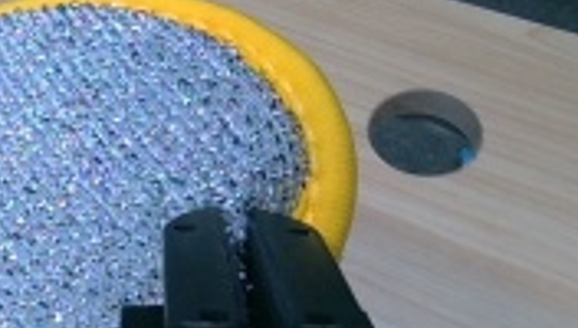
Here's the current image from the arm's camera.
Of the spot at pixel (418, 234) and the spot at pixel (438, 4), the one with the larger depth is the spot at pixel (438, 4).
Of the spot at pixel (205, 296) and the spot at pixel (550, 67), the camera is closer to the spot at pixel (205, 296).
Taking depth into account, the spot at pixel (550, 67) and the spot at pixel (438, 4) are 6 cm apart.
